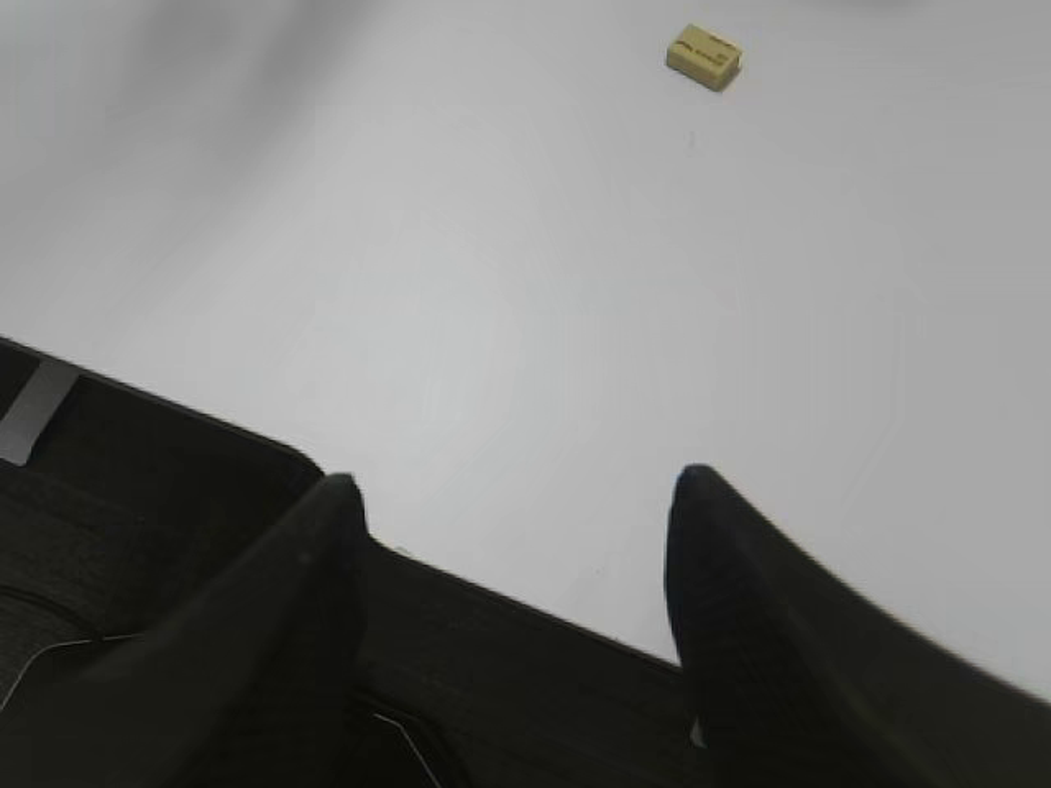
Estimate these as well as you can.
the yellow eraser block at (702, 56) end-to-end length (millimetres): 33
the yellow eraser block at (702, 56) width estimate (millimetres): 22
